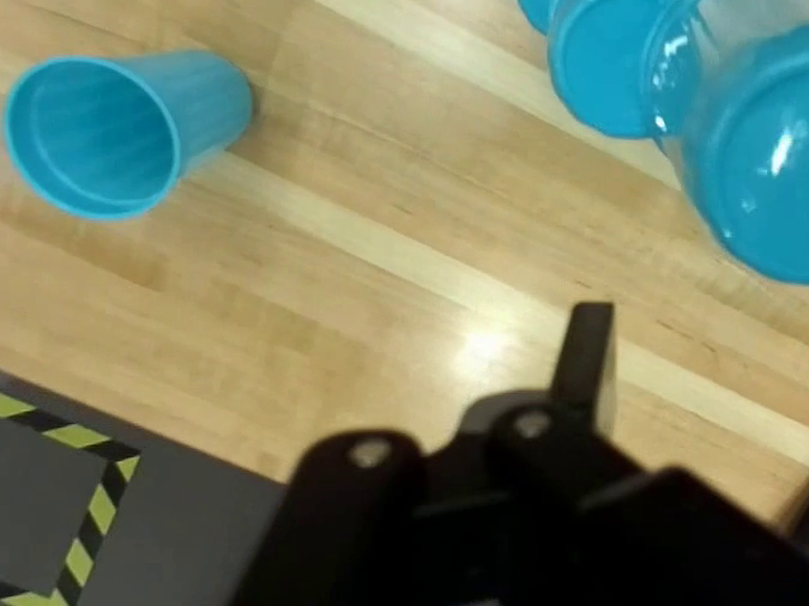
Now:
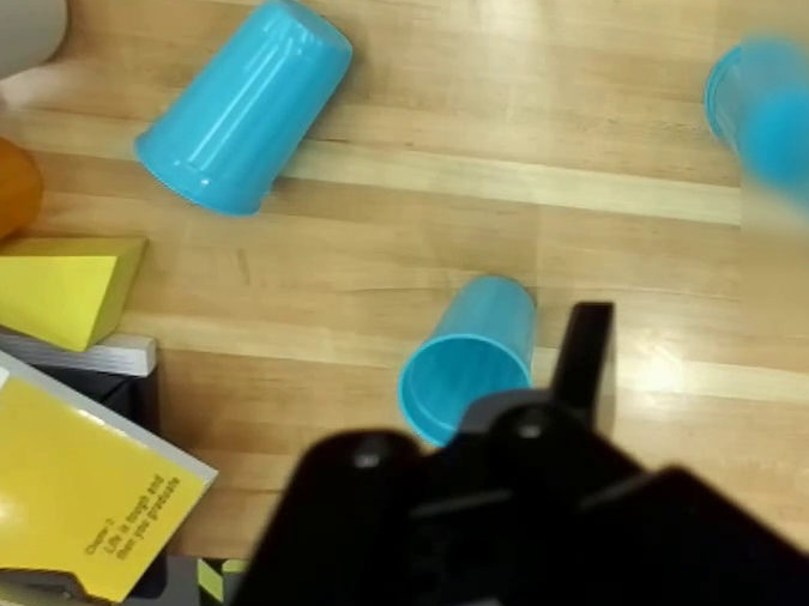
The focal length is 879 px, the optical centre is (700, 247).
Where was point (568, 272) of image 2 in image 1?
[307, 86]
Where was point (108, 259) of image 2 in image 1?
out of view
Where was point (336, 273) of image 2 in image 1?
out of view
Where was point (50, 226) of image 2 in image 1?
out of view
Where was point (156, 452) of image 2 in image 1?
out of view
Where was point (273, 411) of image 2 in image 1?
out of view
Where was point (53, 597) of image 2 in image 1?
out of view
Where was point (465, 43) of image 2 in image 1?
out of view
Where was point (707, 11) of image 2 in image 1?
out of view
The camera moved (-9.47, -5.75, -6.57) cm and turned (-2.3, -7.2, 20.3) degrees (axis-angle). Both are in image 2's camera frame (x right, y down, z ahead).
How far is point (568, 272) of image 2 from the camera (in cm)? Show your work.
Match in image 1: (307, 86)
Lens distortion: small
Corrected for the turn = (307, 86) rotated by (2.3, 7.2, -20.3) degrees = (394, 180)
Shift in x = 394 - 568 = -174 px
Pixels from centre = 394 - 700 = -306 px
Depth = (focal length · move right - pixels from centre · move ahead) / shift = (879 · (-9.47) - (-306) · (-6.57)) / (-174) = (-8324.13 - 2010.42) / (-174) = -10334.55 / (-174) = 59.4 cm
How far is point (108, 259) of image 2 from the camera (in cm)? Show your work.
Match in image 1: out of view, so can't triangulate
Depth by eye ≈ 54.5 cm
